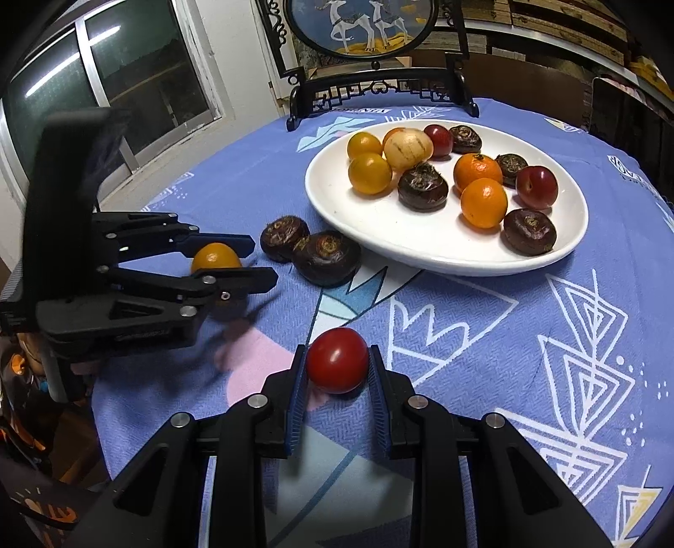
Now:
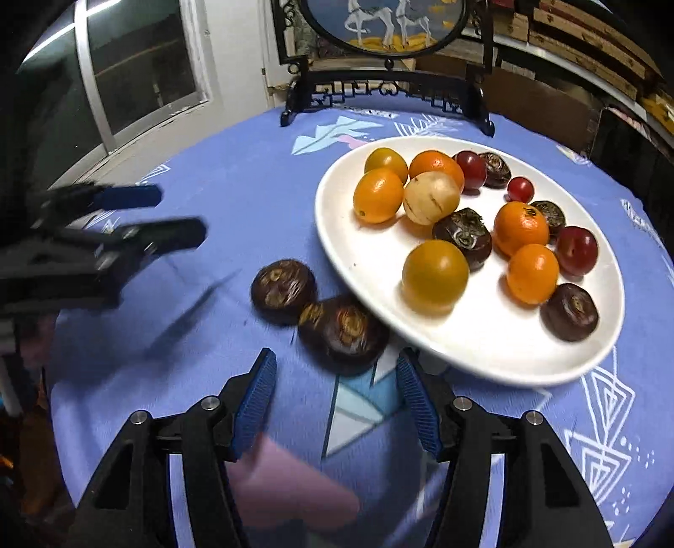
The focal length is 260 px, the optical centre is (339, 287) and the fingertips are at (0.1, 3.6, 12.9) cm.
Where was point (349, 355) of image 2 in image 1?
[326, 264]
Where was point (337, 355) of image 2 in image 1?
[316, 266]
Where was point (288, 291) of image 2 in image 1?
[285, 232]
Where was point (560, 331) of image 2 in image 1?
[518, 247]
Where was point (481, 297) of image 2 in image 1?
[439, 226]
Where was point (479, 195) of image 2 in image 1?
[450, 160]
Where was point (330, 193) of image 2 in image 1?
[318, 168]
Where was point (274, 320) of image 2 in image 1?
[279, 258]
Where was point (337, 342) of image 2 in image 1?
[317, 258]
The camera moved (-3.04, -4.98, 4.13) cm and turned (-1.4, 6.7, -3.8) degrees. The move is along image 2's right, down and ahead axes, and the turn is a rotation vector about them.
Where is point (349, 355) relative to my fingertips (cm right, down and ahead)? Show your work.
In image 1: (326, 264)
Lens distortion: small
Without the rotation = (326, 264) rotated by (1.4, -6.7, 3.8) degrees = (297, 255)
Disparity in y = 255 − 355 = -100 px
Pixels from centre = 255 − 287 = -32 px
Depth = (focal length × move down − pixels from centre × move ahead) / disparity = (260 × (-4.98) − (-32) × 4.13) / (-100) = (-1294.8 − (-132.16)) / (-100) = -1162.64 / (-100) = 11.6 cm
Right of the camera = (x − centre x) × depth / focal length = (349 − 339) × 11.6 / 260 = 0.4 cm
Down from the camera = (y − centre y) × depth / focal length = (355 − 287) × 11.6 / 260 = 3.0 cm
From the fingertips = (right, down, depth) − fingertips = (0.4, 3.0, 11.6) − (0.1, 3.6, 12.9) = (0.3, -0.6, -1.3) cm
Is that point where the fingertips would close? yes
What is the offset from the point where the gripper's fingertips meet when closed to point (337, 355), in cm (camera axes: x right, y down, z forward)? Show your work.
In image 1: (316, 266)
Lens distortion: small
Without the rotation = (316, 266) rotated by (1.4, -6.7, 3.8) degrees = (287, 257)
Disparity in y = 257 − 355 = -98 px
Pixels from centre = 257 − 287 = -30 px
Depth = (focal length × move down − pixels from centre × move ahead) / disparity = (260 × (-4.98) − (-30) × 4.13) / (-98) = (-1294.8 − (-123.9)) / (-98) = -1170.9 / (-98) = 11.9 cm
Right of the camera = (x − centre x) × depth / focal length = (337 − 339) × 11.9 / 260 = -0.1 cm
Down from the camera = (y − centre y) × depth / focal length = (355 − 287) × 11.9 / 260 = 3.1 cm
From the fingertips = (right, down, depth) − fingertips = (-0.1, 3.1, 11.9) − (0.1, 3.6, 12.9) = (-0.2, -0.5, -1.0) cm
Is that point where the fingertips would close? yes
